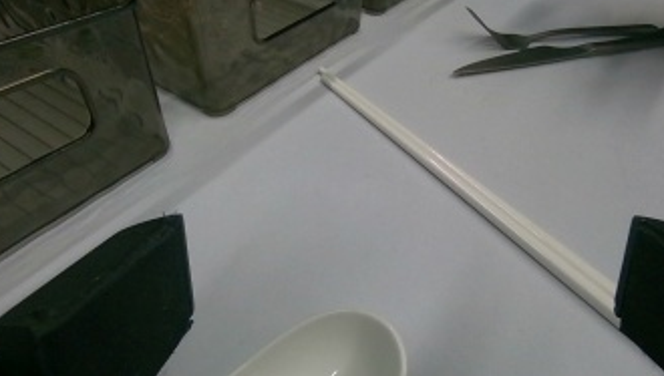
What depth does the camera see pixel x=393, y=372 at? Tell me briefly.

Maybe 14.8 cm.

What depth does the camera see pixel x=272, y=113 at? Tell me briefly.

Maybe 26.3 cm.

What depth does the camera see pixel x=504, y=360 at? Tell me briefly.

Maybe 15.9 cm.

